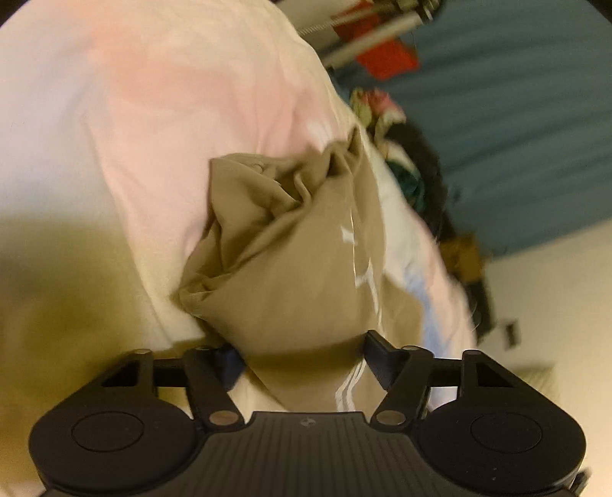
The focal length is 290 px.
**Question:** What distance is pixel (x=447, y=157) from the camera at?
(A) 29.9 inches
(B) 54.1 inches
**Answer:** B

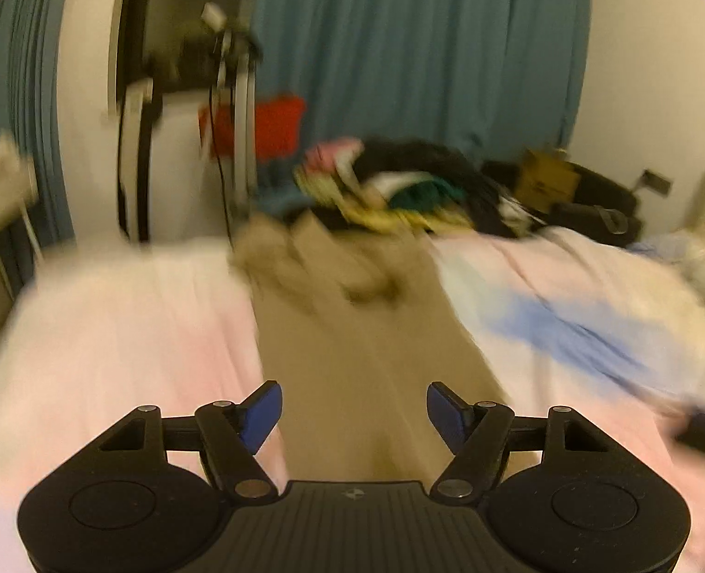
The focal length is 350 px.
**Question:** What distance is pixel (x=276, y=74) from the camera at?
(A) 46.5 inches
(B) 20.8 inches
(C) 31.1 inches
**Answer:** A

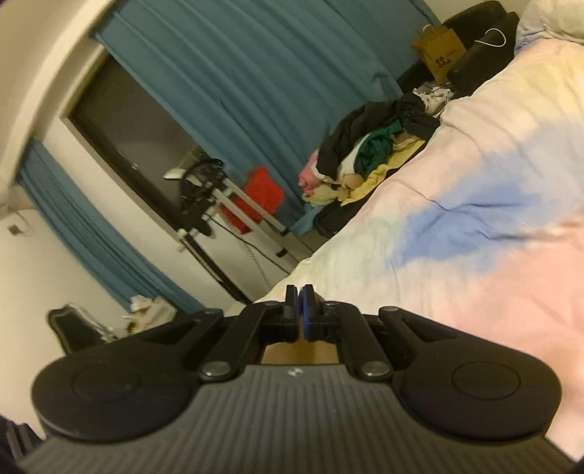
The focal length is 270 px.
**Question:** What distance is pixel (x=361, y=258) from the camera at?
(A) 10.4 inches
(B) 19.9 inches
(C) 5.5 inches
**Answer:** B

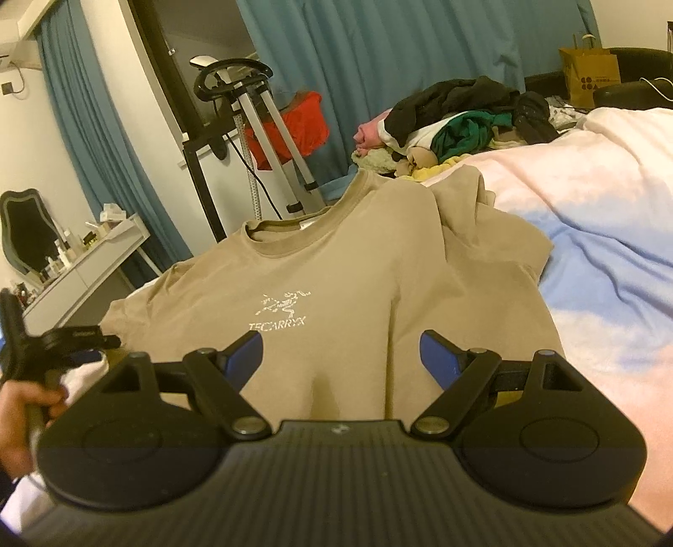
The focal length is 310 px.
**Question:** What distance is pixel (x=606, y=309) from the camera at?
(A) 2.9 inches
(B) 0.6 inches
(C) 1.3 inches
(D) 6.3 inches
**Answer:** D

